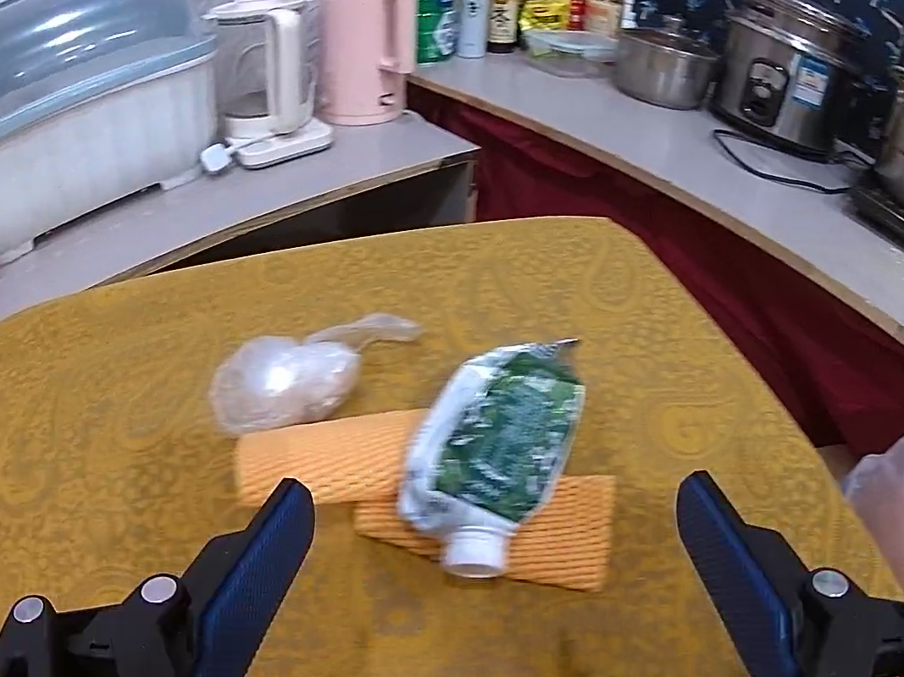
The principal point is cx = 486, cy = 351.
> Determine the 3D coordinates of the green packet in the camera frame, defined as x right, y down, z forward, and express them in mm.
(-2, 64, 259)
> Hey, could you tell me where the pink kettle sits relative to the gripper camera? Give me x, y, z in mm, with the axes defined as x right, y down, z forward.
(-182, -465, 625)
